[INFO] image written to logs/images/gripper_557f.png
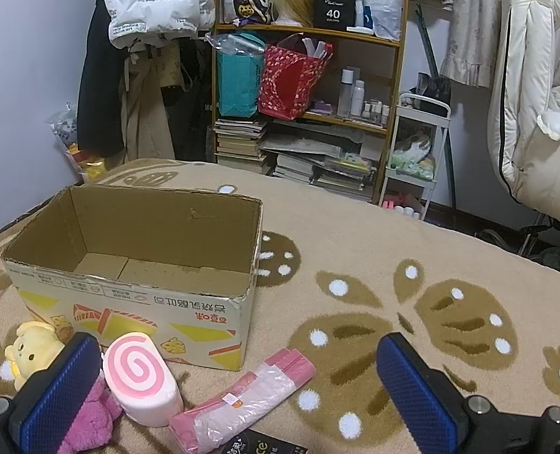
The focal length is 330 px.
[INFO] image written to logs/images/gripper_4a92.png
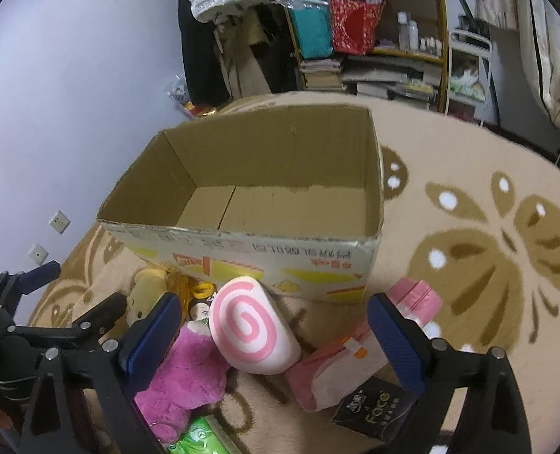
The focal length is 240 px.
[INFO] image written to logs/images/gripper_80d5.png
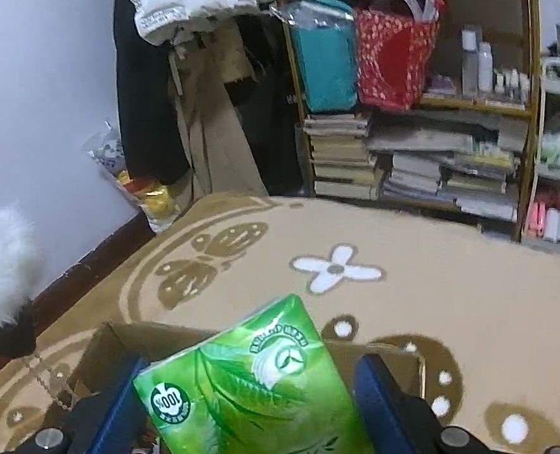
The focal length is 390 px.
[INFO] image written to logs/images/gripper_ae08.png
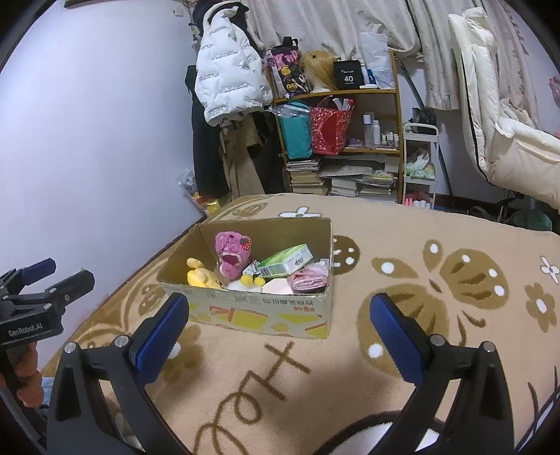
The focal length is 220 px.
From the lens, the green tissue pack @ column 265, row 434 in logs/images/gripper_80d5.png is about 9.1 cm away.
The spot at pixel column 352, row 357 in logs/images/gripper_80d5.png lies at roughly 24.7 cm from the camera.
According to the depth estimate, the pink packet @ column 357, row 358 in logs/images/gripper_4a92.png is 15.4 cm from the camera.
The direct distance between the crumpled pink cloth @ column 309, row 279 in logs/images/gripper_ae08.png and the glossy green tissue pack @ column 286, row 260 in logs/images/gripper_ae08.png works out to 5.5 cm.
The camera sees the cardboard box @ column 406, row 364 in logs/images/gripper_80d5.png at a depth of 23.6 cm.
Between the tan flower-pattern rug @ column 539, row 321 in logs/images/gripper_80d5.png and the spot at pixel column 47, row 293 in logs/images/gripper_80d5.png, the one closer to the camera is the tan flower-pattern rug @ column 539, row 321 in logs/images/gripper_80d5.png.
